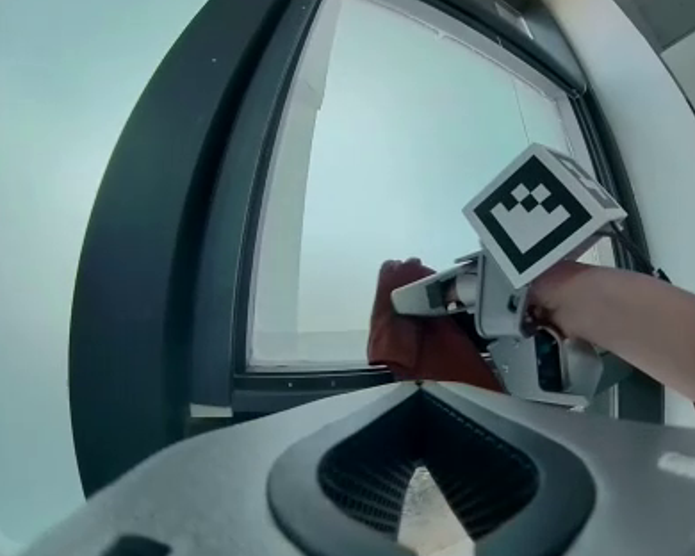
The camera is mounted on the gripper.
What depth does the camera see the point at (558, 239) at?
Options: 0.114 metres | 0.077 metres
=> 0.114 metres
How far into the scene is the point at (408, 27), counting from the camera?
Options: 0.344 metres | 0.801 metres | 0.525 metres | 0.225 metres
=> 0.525 metres
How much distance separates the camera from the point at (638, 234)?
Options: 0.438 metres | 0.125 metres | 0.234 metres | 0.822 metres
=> 0.438 metres
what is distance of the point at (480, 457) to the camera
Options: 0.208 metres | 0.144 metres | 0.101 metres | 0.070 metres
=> 0.070 metres
